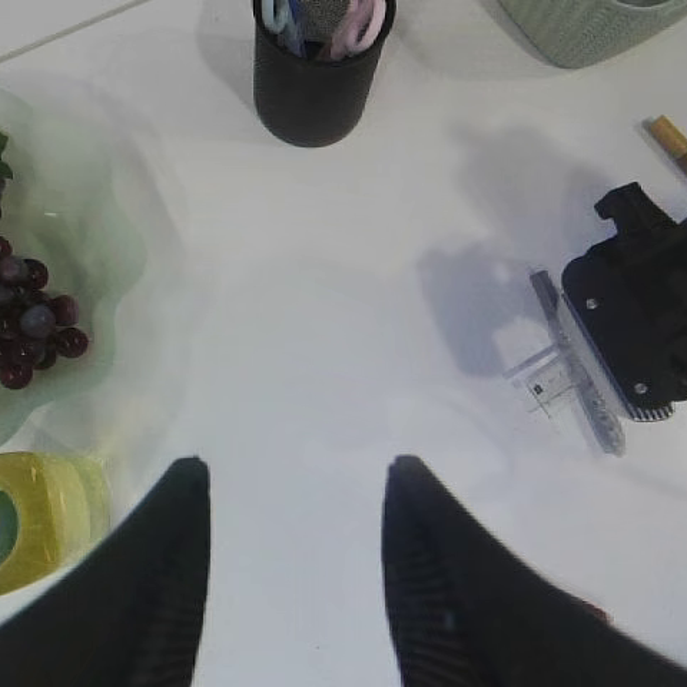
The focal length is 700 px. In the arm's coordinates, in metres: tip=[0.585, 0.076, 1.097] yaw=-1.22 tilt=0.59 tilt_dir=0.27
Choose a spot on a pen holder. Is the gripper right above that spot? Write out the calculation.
Pen holder: pixel (311, 99)
Going straight down, the gripper lands at: (262, 482)
Gap right in the image ≈ 0.025 m
Gap up in the image ≈ 0.235 m
Image right, in the arm's axes = (cos(yaw), sin(yaw)) = (cos(-1.22), sin(-1.22)) = (0.344, -0.939)
Image up, in the arm's axes = (-sin(yaw), cos(yaw)) = (0.939, 0.344)
Move = gap right × image right + gap up × image up = 0.025 × (0.344, -0.939) + 0.235 × (0.939, 0.344) = (0.229, 0.057) m
Goal = tip + move = (0.585, 0.076) + (0.229, 0.057) = (0.814, 0.133) m
Distance to move = √(0.229² + 0.057²) = 0.236 m
Lined up (within 0.02 m)? 0.236 ≥ 0.02, so no
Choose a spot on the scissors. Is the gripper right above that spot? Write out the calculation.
Scissors: pixel (359, 27)
Going straight down, the gripper lands at: (262, 482)
Gap right in the image ≈ 0.049 m
Gap up in the image ≈ 0.254 m
Image right, in the arm's axes = (cos(yaw), sin(yaw)) = (cos(-1.22), sin(-1.22)) = (0.344, -0.939)
Image up, in the arm's axes = (-sin(yaw), cos(yaw)) = (0.939, 0.344)
Move = gap right × image right + gap up × image up = 0.049 × (0.344, -0.939) + 0.254 × (0.939, 0.344) = (0.255, 0.041) m
Goal = tip + move = (0.585, 0.076) + (0.255, 0.041) = (0.840, 0.117) m
Distance to move = √(0.255² + 0.041²) = 0.258 m
Lined up (within 0.02 m)? 0.258 ≥ 0.02, so no
